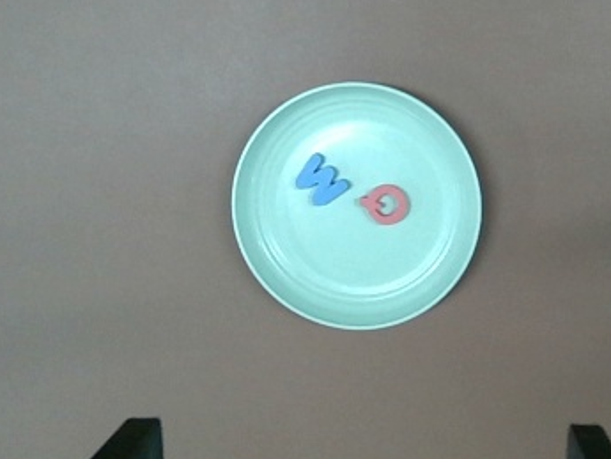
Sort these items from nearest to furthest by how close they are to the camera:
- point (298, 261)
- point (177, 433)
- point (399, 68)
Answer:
point (399, 68)
point (298, 261)
point (177, 433)

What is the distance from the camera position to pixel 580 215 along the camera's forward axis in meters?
0.537

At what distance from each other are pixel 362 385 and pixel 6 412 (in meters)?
0.332

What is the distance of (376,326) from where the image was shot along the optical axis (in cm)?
56.8

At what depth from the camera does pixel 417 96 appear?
21.43 inches

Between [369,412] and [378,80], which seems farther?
[369,412]

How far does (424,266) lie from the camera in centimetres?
56.1

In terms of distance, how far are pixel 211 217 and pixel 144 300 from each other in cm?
9.9

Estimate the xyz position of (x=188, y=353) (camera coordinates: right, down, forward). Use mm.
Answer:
(-101, 109, 634)

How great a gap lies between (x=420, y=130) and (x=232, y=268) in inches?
7.94

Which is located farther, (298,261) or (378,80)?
(298,261)

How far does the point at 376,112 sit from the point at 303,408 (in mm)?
270

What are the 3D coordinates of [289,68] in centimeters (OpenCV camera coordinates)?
(-1.2, -13.1, 56.1)

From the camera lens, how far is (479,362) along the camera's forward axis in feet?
1.910

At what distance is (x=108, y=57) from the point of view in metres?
0.590

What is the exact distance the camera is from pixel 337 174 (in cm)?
56.4

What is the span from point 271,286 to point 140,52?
22.0cm

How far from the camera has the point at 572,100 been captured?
0.519m

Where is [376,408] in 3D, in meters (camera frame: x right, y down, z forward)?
(0.064, 0.158, 0.610)

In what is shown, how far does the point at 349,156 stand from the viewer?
559 mm

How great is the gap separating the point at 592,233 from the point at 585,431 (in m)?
0.439

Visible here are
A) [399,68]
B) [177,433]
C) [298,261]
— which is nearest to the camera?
[399,68]

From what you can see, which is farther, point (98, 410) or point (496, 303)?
point (98, 410)
